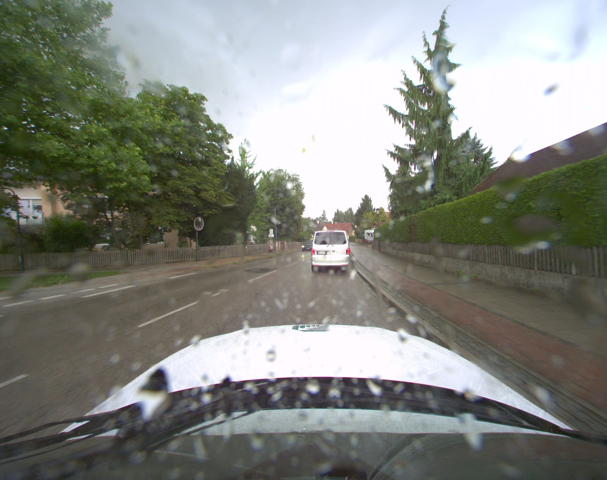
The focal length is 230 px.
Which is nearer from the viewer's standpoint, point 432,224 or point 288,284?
point 288,284

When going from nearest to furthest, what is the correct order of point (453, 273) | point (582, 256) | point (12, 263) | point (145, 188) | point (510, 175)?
point (582, 256), point (453, 273), point (510, 175), point (145, 188), point (12, 263)

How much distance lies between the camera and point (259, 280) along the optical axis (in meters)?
8.51

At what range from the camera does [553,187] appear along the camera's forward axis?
4697 mm

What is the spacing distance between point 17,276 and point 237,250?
11959mm

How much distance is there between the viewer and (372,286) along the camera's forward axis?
714 centimetres

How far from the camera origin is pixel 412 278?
7.46m

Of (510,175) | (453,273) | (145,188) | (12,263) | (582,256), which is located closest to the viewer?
(582,256)

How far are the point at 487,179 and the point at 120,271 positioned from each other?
18938 millimetres

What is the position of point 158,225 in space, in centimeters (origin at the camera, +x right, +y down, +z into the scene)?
(-834, -71, 1271)

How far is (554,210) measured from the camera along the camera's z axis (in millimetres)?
4695

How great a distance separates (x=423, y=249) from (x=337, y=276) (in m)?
4.56

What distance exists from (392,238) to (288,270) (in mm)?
8978

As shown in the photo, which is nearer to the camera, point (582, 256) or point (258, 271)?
point (582, 256)

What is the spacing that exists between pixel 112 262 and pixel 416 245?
1765 cm

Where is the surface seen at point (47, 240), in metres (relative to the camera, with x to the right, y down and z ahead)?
(-18.00, 0.09, 15.70)

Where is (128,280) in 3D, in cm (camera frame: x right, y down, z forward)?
(-723, 168, 916)

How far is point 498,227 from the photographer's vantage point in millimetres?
6061

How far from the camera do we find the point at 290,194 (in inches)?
1481

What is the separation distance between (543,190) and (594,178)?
0.85 meters

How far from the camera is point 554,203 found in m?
4.66

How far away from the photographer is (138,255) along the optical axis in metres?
14.2

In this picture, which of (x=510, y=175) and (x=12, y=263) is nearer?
(x=510, y=175)
